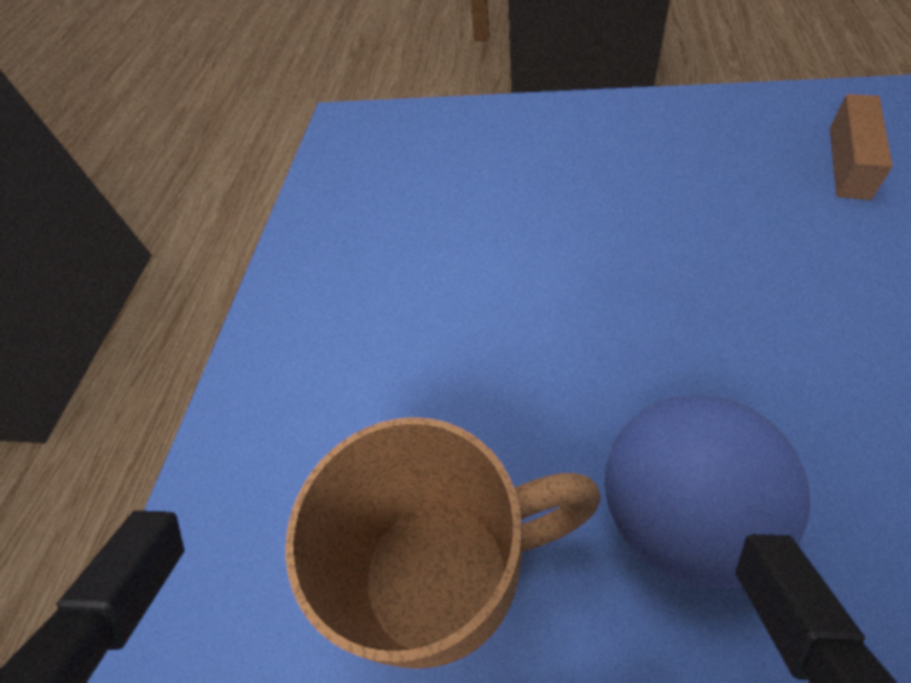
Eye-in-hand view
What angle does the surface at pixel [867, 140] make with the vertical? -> about 90 degrees
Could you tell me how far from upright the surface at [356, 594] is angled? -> about 10 degrees
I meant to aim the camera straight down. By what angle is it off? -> about 35 degrees
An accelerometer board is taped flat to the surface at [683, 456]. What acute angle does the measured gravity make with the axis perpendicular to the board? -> about 23 degrees
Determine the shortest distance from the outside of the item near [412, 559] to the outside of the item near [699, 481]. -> about 0.4cm
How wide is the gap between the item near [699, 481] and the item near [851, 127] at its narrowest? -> about 18.4cm
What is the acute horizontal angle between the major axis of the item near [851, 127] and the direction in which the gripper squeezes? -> about 75 degrees
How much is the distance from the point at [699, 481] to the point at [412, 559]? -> about 11.7cm
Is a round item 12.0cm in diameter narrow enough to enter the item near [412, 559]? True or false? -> false
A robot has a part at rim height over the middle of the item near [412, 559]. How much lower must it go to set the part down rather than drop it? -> about 6.8cm
